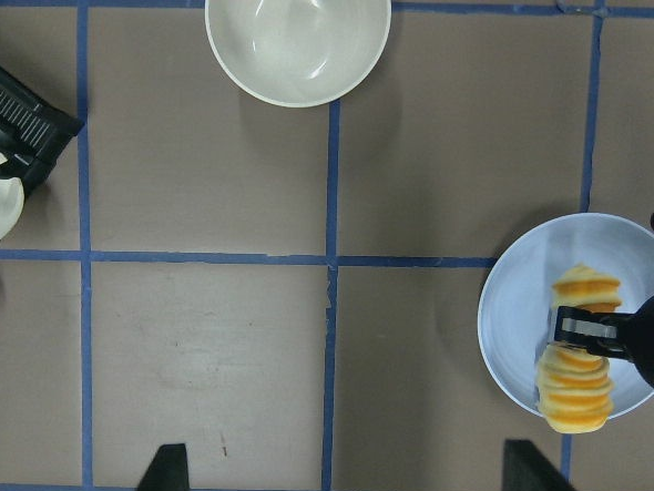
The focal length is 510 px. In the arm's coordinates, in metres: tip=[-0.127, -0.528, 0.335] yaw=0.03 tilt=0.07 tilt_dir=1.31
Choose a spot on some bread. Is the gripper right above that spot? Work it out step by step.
Bread: pixel (576, 378)
Going straight down, the gripper lands at: (311, 310)
Gap right in the image ≈ 0.232 m
Gap up in the image ≈ -0.058 m
Image right, in the arm's axes = (cos(yaw), sin(yaw)) = (cos(0.03), sin(0.03)) = (1.000, 0.030)
Image up, in the arm's axes = (-sin(yaw), cos(yaw)) = (-0.030, 1.000)
Move = gap right × image right + gap up × image up = 0.232 × (1.000, 0.030) + (-0.058) × (-0.030, 1.000) = (0.234, -0.051) m
Target = tip + move = (-0.127, -0.528) + (0.234, -0.051) = (0.107, -0.579) m
Distance to move = √(0.234² + (-0.051)²) = 0.239 m
Lined up (within 0.02 m)? 0.239 ≥ 0.02, so no
